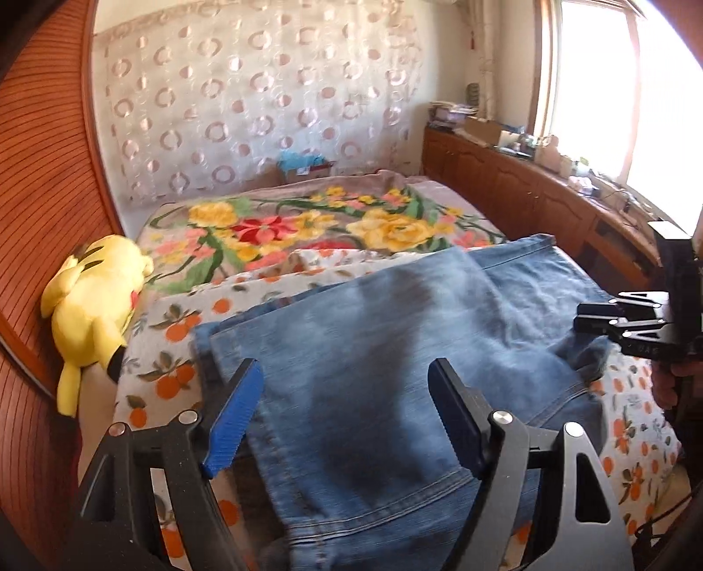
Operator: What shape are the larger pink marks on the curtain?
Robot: The larger pink marks on the curtain are rings.
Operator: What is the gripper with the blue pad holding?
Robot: It isn't holding anything; its jaws are open in front of the denim.
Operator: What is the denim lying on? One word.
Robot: Bed
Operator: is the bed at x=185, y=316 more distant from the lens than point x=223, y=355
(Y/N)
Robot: Y.
